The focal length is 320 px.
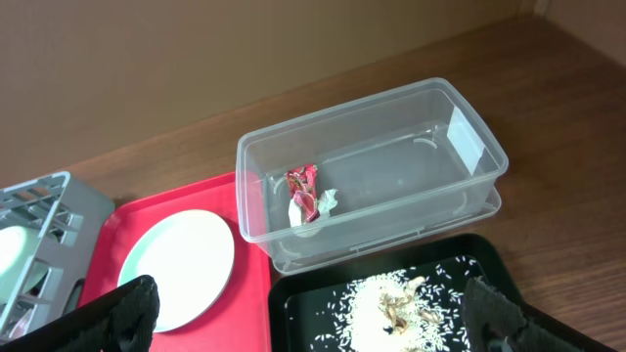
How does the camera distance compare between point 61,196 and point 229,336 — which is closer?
point 229,336

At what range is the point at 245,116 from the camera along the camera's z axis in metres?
0.670

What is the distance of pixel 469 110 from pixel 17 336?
0.641 meters

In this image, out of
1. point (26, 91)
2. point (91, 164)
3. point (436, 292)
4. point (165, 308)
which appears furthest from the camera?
point (91, 164)

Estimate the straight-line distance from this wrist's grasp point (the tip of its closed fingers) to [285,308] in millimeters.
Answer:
334

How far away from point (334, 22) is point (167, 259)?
51.0 cm

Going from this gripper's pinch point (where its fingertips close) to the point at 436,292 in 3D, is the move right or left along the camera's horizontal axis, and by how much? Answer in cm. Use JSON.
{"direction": "right", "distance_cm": 15.0}

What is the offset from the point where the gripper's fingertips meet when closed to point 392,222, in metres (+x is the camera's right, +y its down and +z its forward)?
(0.103, 0.024, 0.300)

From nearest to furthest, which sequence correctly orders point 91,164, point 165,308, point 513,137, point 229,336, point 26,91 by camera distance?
point 229,336
point 165,308
point 513,137
point 26,91
point 91,164

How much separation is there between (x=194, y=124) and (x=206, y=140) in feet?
0.239

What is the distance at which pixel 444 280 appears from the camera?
1.247 ft

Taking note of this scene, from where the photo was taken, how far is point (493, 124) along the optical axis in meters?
0.509

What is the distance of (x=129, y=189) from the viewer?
0.615 metres

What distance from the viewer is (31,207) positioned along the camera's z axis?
563 mm

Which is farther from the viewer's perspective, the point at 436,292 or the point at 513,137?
the point at 513,137

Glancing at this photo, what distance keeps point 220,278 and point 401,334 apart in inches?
9.75

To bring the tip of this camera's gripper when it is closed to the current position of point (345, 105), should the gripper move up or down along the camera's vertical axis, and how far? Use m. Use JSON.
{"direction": "up", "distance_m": 0.137}

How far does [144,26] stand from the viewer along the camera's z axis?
1.760ft

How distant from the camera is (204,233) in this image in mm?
498

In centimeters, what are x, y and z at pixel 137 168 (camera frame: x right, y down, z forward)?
(-35.4, -1.3, 64.7)

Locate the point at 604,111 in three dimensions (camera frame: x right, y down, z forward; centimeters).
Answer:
(44.6, -9.5, 47.5)

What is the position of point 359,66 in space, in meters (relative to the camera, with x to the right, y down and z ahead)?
(0.107, -0.235, 0.683)

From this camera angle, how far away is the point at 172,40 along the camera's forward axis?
1.846 feet

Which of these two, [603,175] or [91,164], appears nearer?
[603,175]

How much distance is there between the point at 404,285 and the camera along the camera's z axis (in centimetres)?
38.6

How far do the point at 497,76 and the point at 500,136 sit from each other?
15.0 cm

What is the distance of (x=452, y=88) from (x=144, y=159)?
1.947ft
